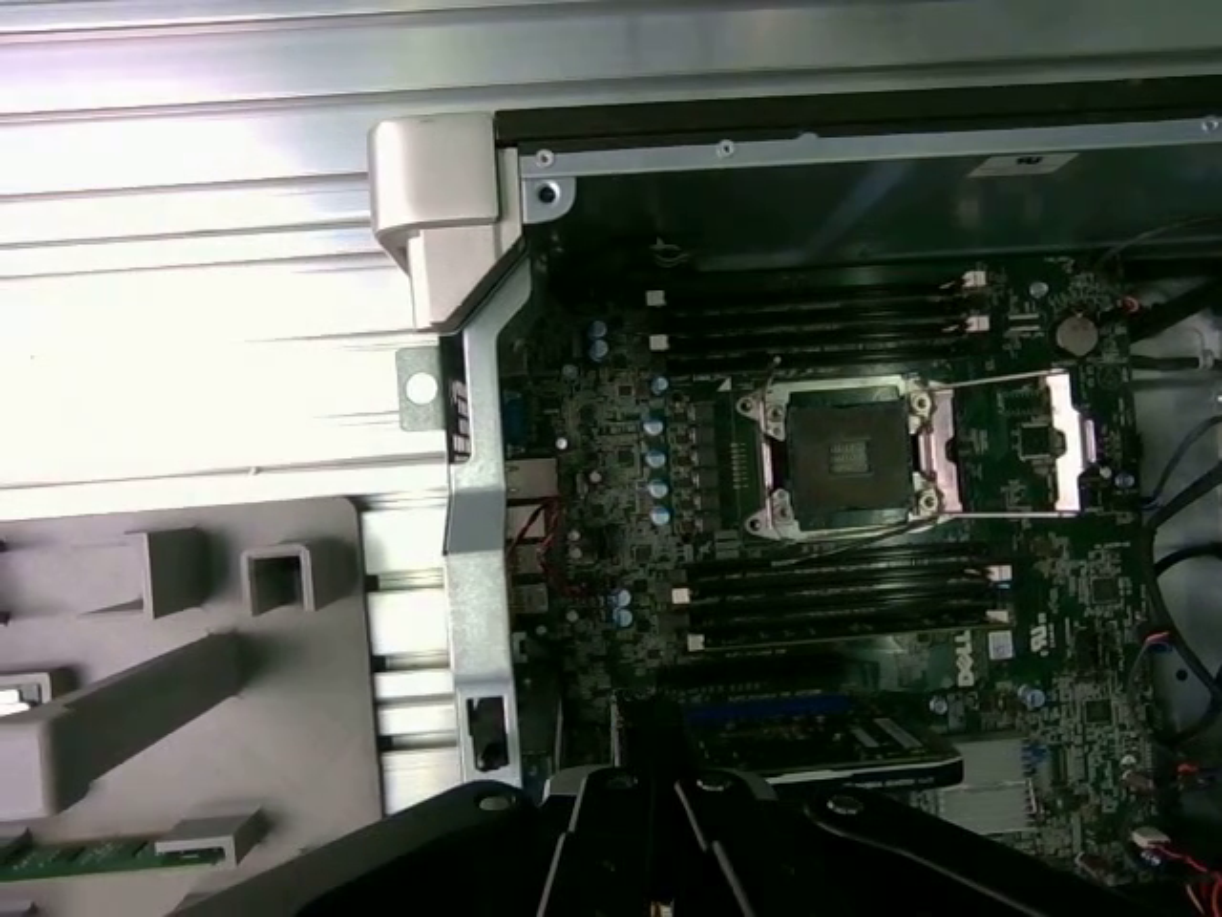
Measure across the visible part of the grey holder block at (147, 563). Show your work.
Real size ≈ 3.7 cm
Endpoints: (147, 532), (147, 618)
Size in pixels = 618 - 532 = 86 px
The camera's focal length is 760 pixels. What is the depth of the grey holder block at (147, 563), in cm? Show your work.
Depth = focal length · real size / size in pixels = 760 · 3.7 / 86 = 32.7 cm
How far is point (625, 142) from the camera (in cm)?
20.6
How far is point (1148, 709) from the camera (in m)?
0.362
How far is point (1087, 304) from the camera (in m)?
0.362
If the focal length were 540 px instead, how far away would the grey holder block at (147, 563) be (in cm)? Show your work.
Depth = focal length · real size / size in pixels = 540 · 3.7 / 86 = 23.2 cm
